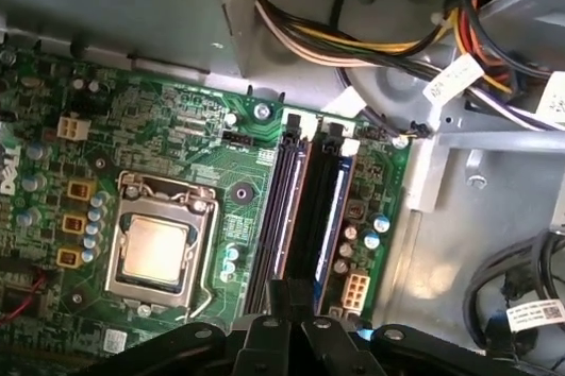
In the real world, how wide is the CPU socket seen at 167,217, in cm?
5.1 cm.

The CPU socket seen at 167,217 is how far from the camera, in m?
0.216 m.

